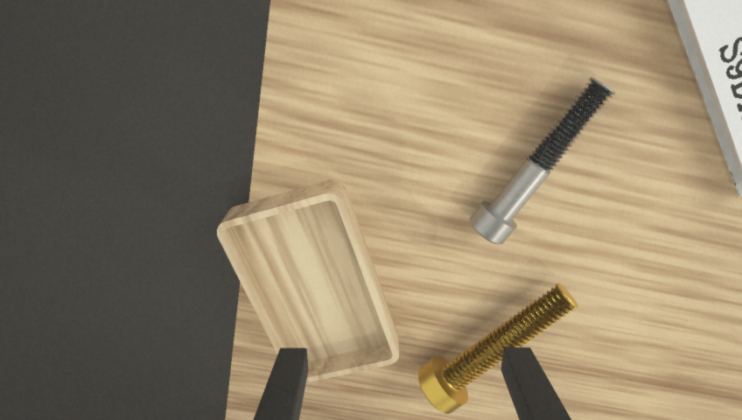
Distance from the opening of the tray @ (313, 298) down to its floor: 10 millimetres
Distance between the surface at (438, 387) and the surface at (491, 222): 75 millimetres
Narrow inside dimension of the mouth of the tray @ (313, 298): 44 millimetres
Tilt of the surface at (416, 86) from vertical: 90°
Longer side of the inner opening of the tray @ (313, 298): 77 millimetres
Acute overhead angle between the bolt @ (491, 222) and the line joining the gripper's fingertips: 59°
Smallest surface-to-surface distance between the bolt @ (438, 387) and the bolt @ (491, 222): 29 millimetres
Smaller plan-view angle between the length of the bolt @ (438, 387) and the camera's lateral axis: 47°
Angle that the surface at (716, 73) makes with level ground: 0°
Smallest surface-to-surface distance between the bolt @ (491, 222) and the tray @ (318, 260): 41 millimetres
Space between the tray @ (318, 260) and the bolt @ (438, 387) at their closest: 13 millimetres
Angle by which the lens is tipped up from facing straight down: 26°
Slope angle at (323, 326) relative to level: 0°
